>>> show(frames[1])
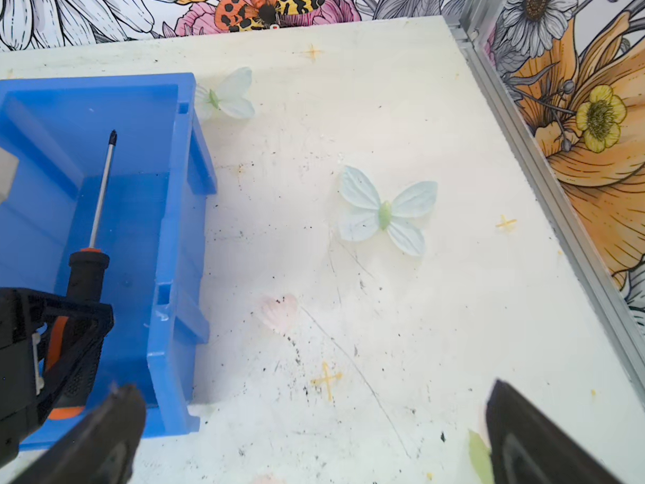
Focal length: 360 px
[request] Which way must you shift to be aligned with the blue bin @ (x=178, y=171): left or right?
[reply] Left
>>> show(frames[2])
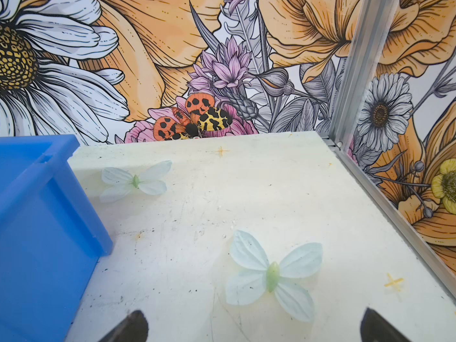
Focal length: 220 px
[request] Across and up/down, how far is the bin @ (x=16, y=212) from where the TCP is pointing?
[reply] Left by 14.2 centimeters and up by 2.1 centimeters
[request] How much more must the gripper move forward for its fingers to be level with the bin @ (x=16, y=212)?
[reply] 5.3 centimeters
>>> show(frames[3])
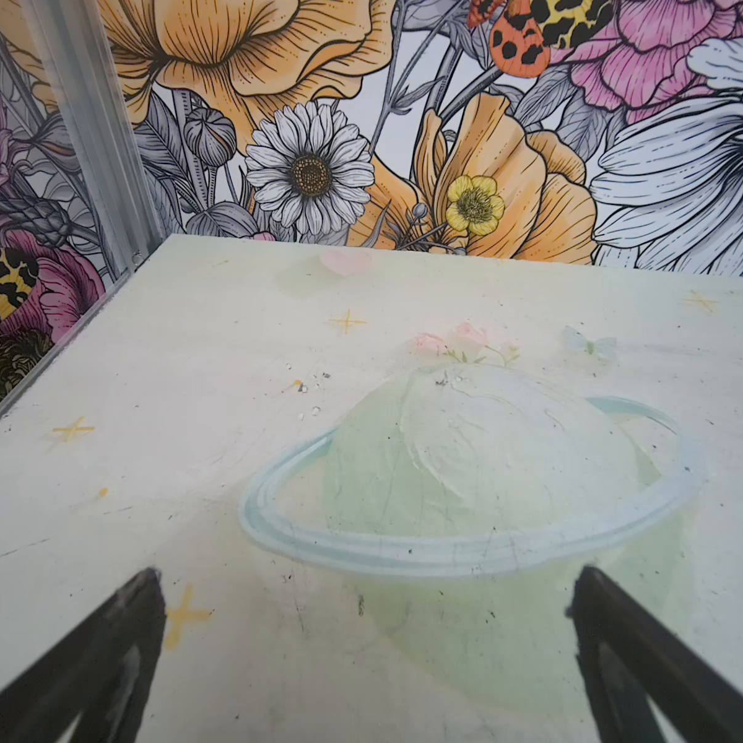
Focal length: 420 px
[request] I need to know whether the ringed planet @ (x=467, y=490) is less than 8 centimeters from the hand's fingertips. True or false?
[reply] False
